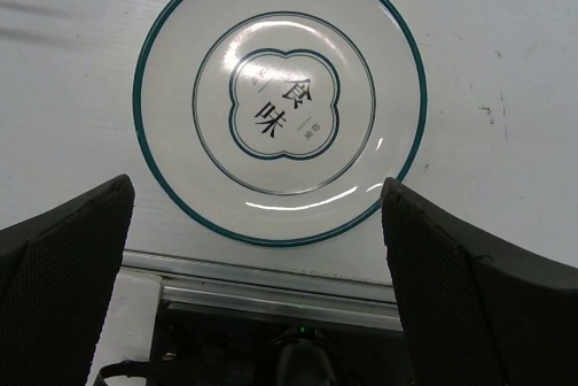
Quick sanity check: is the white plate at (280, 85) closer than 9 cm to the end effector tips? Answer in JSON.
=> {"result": false}
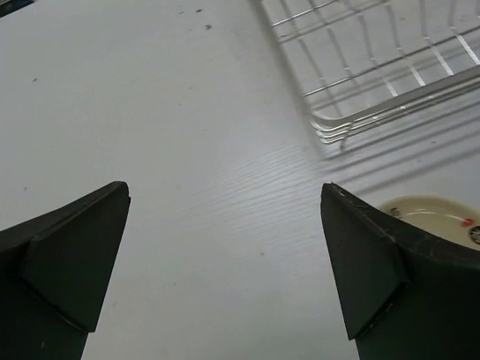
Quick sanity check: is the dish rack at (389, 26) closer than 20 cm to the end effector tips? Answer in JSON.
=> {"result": false}
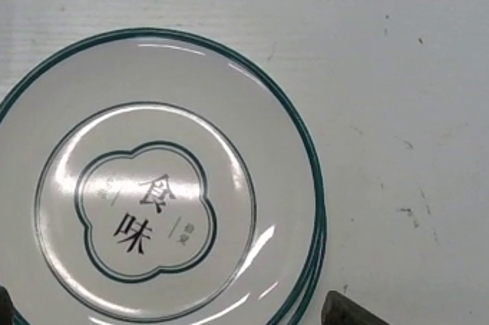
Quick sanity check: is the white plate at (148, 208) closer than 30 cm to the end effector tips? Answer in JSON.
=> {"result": true}
